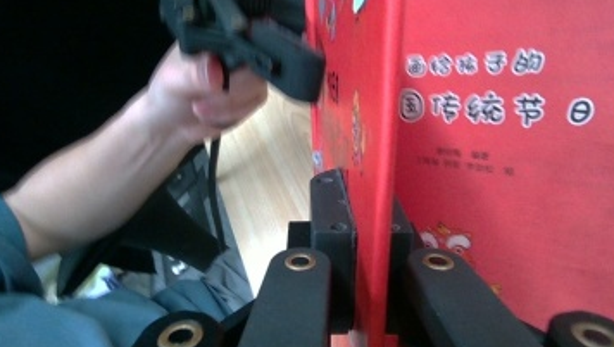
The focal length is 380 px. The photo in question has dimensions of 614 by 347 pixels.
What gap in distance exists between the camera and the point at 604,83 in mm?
163

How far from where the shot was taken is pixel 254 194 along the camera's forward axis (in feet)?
1.322

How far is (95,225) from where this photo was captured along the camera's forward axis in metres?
0.401

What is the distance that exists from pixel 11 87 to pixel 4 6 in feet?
0.356

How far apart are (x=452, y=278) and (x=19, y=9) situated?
643 millimetres

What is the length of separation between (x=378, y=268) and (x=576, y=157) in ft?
0.516

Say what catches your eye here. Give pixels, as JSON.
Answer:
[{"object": "red board", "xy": [544, 145]}]

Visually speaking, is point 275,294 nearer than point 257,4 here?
Yes

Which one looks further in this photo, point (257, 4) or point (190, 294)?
point (190, 294)

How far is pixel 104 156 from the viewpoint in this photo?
1.133ft

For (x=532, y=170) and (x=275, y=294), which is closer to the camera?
(x=275, y=294)

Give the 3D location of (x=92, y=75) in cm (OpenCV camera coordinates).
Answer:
(-33.3, -15.3, 58.9)

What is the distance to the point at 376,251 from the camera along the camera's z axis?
0.065 metres

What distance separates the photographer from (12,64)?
53.0 centimetres

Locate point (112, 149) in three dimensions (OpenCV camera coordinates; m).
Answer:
(-0.174, -0.021, 0.339)

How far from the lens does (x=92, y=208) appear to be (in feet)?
1.248

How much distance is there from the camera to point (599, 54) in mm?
163
